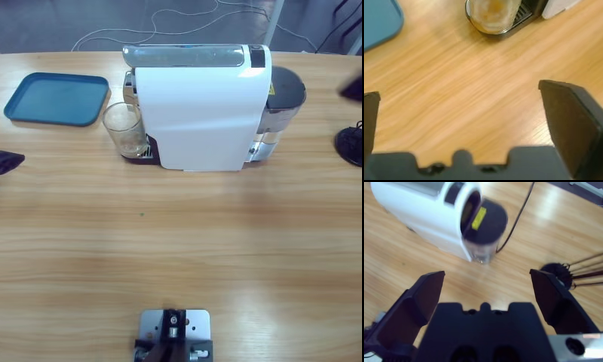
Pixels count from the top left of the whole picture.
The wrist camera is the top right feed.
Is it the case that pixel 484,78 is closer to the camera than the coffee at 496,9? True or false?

false

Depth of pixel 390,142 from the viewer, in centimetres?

26.6 centimetres

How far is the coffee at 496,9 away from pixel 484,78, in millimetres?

92 millimetres

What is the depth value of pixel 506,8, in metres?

0.267 metres

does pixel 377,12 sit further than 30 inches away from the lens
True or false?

false

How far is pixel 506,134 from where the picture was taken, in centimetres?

28.3 centimetres

